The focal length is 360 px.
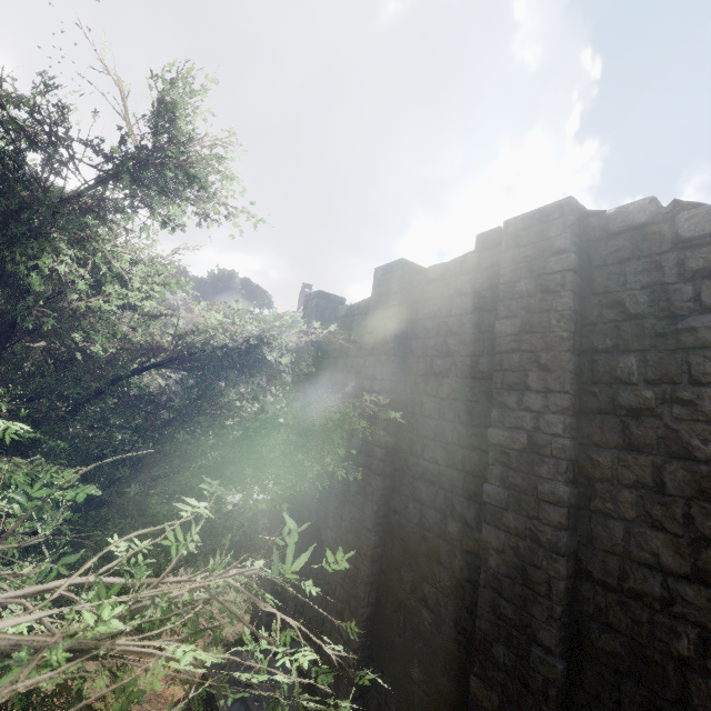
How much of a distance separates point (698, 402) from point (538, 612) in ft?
11.9

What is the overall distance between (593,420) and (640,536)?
158 cm

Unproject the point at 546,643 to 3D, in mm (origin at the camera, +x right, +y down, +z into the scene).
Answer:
(2696, 4080, 5031)

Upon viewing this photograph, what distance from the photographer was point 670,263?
5.01 metres

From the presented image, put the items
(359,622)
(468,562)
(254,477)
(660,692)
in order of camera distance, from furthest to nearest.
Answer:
(359,622)
(468,562)
(660,692)
(254,477)

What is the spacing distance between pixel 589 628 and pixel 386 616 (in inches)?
180

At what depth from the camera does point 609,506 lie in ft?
16.6

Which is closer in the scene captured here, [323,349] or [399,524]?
[399,524]

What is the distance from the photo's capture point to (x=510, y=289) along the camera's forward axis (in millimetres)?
6590

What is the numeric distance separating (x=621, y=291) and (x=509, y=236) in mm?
2215

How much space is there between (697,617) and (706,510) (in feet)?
4.02

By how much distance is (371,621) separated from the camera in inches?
330

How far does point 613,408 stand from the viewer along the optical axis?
5238mm

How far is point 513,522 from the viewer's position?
5727mm

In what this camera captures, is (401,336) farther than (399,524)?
Yes

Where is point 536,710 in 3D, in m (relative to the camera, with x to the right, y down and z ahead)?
(2.53, 4.96, 4.97)

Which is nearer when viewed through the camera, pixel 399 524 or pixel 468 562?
pixel 468 562

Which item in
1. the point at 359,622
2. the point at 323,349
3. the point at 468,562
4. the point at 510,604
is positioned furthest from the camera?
the point at 323,349

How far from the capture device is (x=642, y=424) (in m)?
4.92

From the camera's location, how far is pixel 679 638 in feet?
13.9

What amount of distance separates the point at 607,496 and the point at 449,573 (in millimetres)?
3430

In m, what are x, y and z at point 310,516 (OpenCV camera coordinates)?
(-1.48, 5.29, 11.72)

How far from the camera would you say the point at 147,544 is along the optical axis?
1272mm
